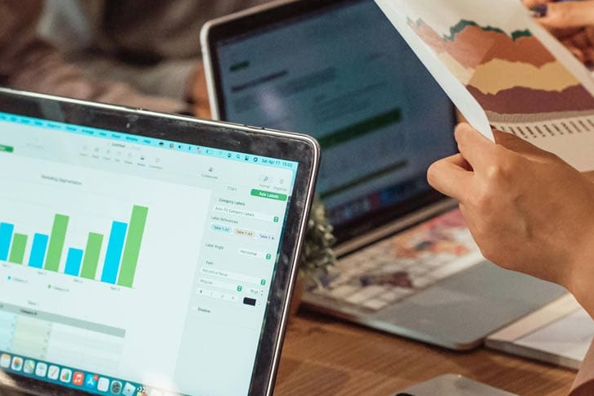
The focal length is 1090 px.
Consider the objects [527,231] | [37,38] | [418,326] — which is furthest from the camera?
[37,38]

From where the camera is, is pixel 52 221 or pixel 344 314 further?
pixel 344 314

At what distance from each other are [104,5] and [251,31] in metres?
0.91

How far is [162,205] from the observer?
0.86 meters

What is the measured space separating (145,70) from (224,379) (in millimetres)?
1050

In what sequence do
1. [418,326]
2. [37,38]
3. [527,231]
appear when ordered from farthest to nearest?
[37,38] → [418,326] → [527,231]

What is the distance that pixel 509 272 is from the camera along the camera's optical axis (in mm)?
1147

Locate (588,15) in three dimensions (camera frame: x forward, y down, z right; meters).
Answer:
(1.14, -0.19, 0.30)

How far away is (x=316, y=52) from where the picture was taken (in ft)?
3.89

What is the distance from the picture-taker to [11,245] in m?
0.92

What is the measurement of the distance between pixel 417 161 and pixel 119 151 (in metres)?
0.49

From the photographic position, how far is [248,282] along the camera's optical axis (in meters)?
0.83

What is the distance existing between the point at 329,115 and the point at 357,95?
0.04 metres

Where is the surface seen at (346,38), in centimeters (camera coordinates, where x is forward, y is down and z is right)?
(120, -18, 5)

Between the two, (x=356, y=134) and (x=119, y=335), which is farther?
(x=356, y=134)

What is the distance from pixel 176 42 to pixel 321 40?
876mm

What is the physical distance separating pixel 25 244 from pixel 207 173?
0.18m

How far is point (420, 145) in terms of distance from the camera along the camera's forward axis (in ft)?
4.21

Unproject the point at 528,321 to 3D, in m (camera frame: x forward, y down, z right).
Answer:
(1.04, 0.12, 0.22)

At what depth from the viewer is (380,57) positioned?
4.04ft

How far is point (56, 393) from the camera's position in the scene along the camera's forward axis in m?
0.88

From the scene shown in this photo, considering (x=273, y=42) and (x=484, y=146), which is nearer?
(x=484, y=146)

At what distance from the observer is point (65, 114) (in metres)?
0.92
